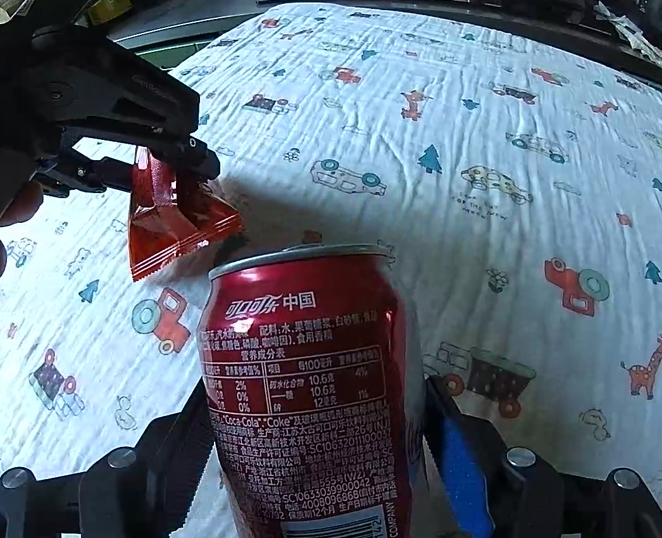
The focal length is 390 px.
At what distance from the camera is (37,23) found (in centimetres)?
9.1

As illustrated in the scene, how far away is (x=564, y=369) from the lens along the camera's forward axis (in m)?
0.167

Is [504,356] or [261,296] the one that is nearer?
[261,296]

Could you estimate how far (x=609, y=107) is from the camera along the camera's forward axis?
0.307 meters

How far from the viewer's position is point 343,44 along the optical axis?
0.408 metres

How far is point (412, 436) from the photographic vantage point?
0.287ft

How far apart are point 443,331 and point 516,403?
0.052 meters

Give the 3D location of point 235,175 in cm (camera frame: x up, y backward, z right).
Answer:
(6.9, -27.4, -7.0)

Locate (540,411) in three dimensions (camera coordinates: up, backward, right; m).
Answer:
(-0.066, -0.157, 0.100)

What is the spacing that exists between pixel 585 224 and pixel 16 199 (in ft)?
1.024

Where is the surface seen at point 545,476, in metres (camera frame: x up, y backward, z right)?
(-0.041, -0.062, 0.044)

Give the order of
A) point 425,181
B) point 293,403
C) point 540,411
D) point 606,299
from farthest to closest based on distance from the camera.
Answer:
point 425,181, point 606,299, point 540,411, point 293,403

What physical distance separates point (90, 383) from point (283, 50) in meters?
0.408

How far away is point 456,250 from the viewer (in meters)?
0.216

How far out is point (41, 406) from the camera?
0.585ft

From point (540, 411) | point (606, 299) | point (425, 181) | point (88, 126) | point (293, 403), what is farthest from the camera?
point (425, 181)

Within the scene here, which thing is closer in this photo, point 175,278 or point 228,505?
point 228,505

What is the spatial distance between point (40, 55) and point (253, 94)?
27.4 centimetres

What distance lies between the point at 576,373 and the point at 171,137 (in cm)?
23.5

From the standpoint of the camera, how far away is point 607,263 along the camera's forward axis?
7.87 inches

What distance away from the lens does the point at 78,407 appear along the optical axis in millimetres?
177

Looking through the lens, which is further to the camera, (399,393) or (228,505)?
(228,505)

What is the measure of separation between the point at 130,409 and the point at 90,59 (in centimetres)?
16.7
